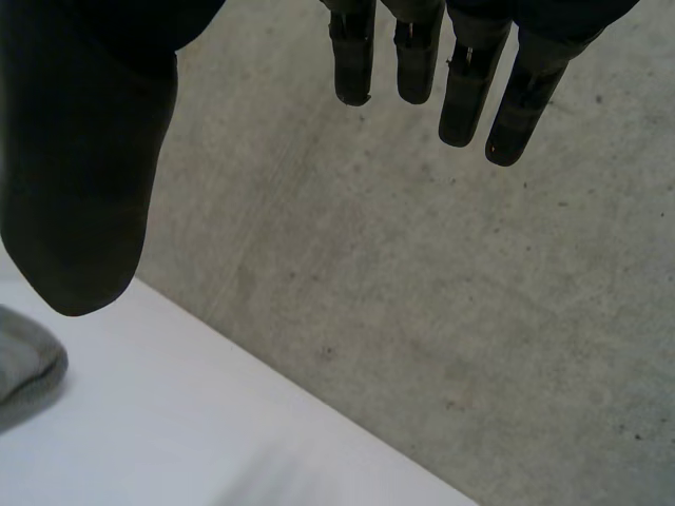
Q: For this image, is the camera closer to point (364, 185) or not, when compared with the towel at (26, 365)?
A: No
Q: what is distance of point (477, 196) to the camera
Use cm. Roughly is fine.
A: 62 cm
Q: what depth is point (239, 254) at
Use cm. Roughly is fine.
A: 71 cm
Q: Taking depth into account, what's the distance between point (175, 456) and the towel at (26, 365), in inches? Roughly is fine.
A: 7 in
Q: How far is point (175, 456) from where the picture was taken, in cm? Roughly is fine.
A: 44 cm
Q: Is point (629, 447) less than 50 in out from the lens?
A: Yes
